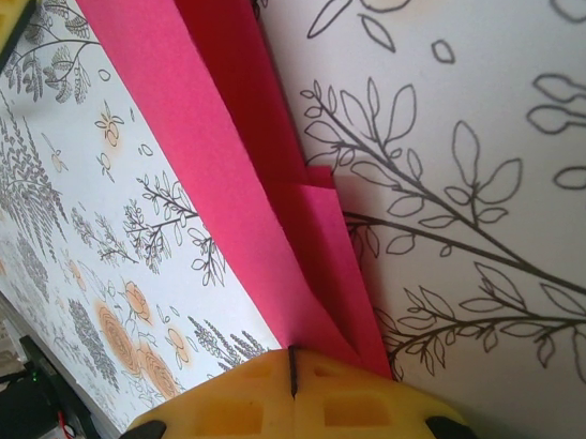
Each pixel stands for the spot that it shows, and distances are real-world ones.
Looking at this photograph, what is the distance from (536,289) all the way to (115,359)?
22.4 cm

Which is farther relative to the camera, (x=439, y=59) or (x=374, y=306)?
(x=374, y=306)

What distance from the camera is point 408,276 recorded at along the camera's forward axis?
0.06m

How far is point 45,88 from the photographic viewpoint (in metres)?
0.14

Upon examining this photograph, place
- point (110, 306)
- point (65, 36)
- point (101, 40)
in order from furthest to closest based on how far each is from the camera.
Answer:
point (110, 306) → point (65, 36) → point (101, 40)

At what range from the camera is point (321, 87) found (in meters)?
0.06

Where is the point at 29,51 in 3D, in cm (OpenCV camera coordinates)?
(-9.2, -5.9, 14.3)

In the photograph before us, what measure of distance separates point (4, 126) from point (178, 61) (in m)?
0.18

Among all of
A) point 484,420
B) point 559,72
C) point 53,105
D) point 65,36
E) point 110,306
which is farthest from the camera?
point 110,306

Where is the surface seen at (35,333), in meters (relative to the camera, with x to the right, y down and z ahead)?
(-0.272, 0.121, 0.439)

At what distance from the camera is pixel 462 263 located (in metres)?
0.06

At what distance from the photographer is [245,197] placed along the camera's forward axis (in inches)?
3.08

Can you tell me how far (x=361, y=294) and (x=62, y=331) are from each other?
0.31 metres

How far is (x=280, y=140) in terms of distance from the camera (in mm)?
69

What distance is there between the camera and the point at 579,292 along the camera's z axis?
0.05 m

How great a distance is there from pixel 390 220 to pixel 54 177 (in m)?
0.17

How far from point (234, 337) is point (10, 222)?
0.27 metres

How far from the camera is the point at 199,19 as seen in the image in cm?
6.5

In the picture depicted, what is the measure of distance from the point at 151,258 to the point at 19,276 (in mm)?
306

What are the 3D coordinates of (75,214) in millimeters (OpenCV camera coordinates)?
(-92, -2, 175)

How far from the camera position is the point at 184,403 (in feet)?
0.22

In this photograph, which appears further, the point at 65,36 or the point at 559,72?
the point at 65,36

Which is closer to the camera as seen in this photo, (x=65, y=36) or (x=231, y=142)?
(x=231, y=142)
